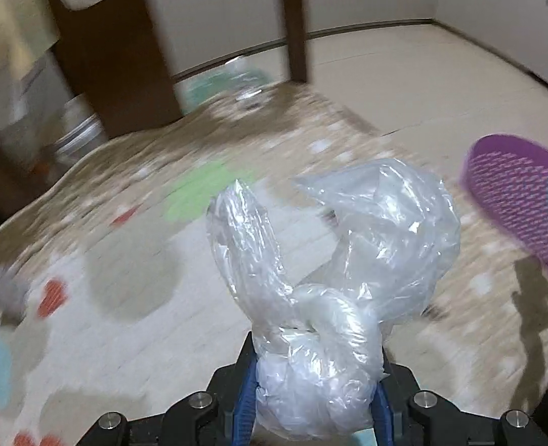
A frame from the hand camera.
Please tell me the depth of the quilted table cover at (x=123, y=267) as seen from the camera.
(A) 39.8 cm
(B) 24.7 cm
Answer: (B) 24.7 cm
Using depth, how far is the knotted plastic bag at (x=331, y=288) from the quilted table cover at (x=123, y=267)?
(A) 21.7 cm
(B) 10.9 cm
Answer: (A) 21.7 cm
Please compute the straight-line distance between the point at (x=153, y=319) and the point at (x=214, y=50).
(A) 152.6 cm
(B) 107.4 cm
Answer: (A) 152.6 cm
does the camera sit more than 4 cm from the knotted plastic bag at (x=331, y=288)
(A) No
(B) Yes
Answer: (B) Yes
Check which of the point at (x=378, y=265) and the point at (x=146, y=158) is farther from the camera.
(A) the point at (x=146, y=158)
(B) the point at (x=378, y=265)
Answer: (A) the point at (x=146, y=158)
If you stretched a string from the point at (x=378, y=265) straight to the point at (x=268, y=411), how long would it be?
(A) 2.7 cm
(B) 1.3 cm
(C) 5.4 cm
Answer: (C) 5.4 cm
Compared with the point at (x=153, y=319), is the point at (x=214, y=50) closer to the camera?
(A) No
(B) Yes
Answer: (A) No
What distance separates the point at (x=227, y=119) from the camera?
(A) 62.0 cm
(B) 35.0 cm
(C) 11.2 cm
(D) 19.8 cm
Answer: (B) 35.0 cm
